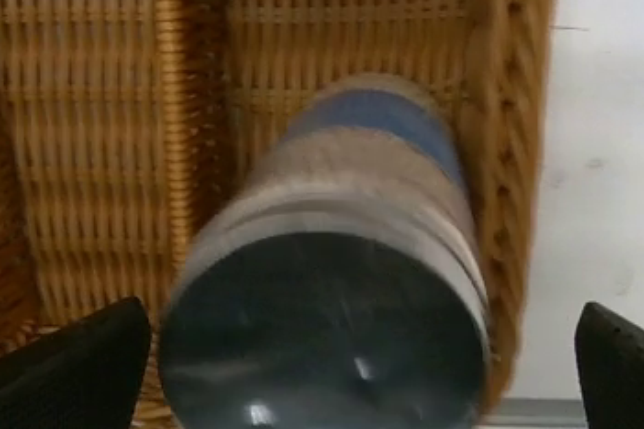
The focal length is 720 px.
Report fingertip-to-wicker tray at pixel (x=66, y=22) range. Reply in plain English. Answer: Something like 6.7in.
How far should the hand move laterally to line up with the silver-topped cylinder at pixel (x=323, y=347)? Reply in plain English. Answer: Should be 0.2in left.
Give me the depth of the silver-topped cylinder at pixel (x=323, y=347). Reply in plain English. Answer: The camera is 4.7in from the silver-topped cylinder at pixel (x=323, y=347).
